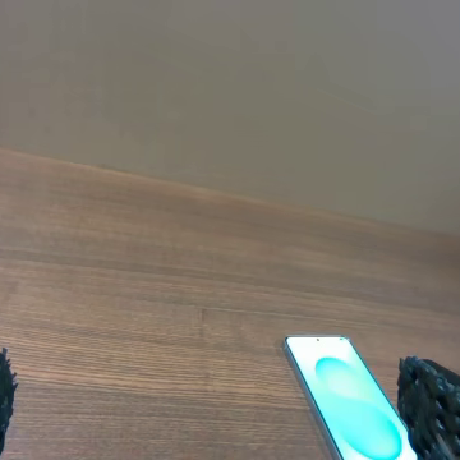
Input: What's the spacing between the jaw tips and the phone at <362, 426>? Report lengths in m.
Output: Distance is 0.272 m.
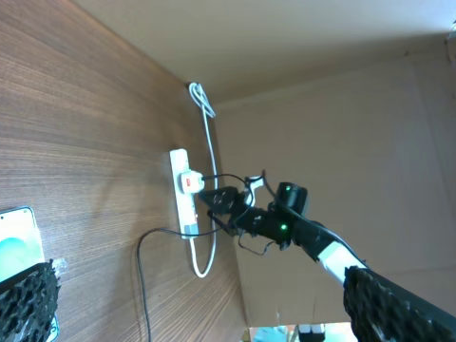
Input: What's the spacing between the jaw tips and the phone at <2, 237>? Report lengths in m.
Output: Distance is 0.280 m.
